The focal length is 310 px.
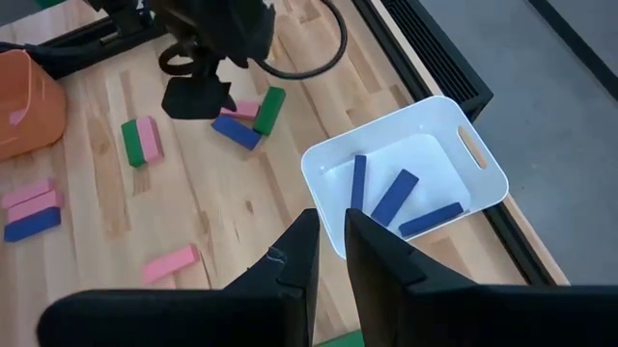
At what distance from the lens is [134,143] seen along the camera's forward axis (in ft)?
1.564

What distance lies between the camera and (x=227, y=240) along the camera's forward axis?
423 mm

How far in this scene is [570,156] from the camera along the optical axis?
1.216 metres

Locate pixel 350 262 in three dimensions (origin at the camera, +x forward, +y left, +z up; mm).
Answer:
(97, -13, -28)

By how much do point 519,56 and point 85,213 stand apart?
167.5cm

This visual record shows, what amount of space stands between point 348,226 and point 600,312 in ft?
0.219

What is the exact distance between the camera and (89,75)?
55.3cm

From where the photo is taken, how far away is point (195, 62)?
0.349m

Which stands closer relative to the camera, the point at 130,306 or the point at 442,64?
the point at 130,306

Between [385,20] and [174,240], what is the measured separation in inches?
18.19

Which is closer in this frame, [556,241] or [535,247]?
[535,247]

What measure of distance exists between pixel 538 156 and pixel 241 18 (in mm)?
1370

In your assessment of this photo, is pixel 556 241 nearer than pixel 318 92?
No

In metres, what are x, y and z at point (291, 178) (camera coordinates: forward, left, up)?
(0.440, 0.022, -0.010)

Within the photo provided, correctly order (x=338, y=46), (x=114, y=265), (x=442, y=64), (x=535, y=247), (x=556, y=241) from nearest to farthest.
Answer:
(x=535, y=247) < (x=114, y=265) < (x=338, y=46) < (x=442, y=64) < (x=556, y=241)

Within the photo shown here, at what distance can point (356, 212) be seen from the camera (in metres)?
0.103

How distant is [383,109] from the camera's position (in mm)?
456

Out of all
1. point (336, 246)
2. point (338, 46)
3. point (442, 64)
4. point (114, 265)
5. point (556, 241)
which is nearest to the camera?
point (336, 246)

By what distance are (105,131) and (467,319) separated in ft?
1.935

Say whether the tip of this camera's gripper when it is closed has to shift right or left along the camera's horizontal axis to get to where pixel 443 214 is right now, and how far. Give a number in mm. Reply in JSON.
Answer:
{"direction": "right", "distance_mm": 151}

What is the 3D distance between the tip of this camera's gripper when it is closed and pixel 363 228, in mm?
22

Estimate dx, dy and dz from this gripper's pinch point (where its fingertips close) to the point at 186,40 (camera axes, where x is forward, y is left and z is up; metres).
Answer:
(0.214, 0.135, 0.155)

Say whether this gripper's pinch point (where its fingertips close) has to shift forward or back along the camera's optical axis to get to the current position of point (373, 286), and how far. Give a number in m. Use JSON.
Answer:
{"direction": "back", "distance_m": 0.033}

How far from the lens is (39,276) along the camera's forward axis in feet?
1.444

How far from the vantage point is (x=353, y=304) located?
37.7 cm

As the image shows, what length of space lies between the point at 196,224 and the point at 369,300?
0.396 meters

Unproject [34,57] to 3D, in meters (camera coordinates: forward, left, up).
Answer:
(0.510, 0.447, 0.187)
